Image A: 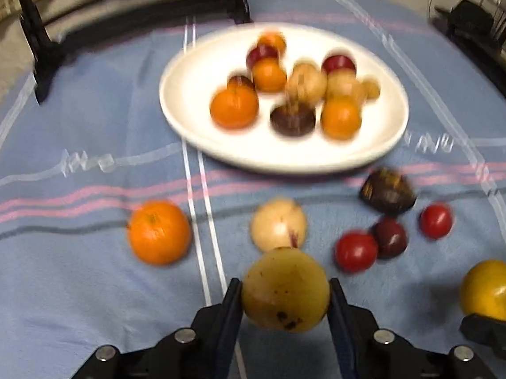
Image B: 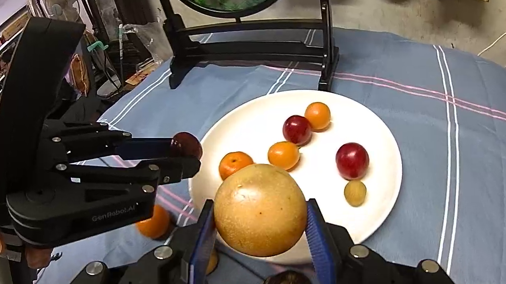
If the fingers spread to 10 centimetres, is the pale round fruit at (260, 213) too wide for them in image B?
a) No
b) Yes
a) No
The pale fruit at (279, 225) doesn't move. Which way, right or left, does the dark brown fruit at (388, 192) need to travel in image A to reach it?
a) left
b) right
a) left
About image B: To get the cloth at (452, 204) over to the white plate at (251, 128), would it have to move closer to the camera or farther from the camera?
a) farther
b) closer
a) farther
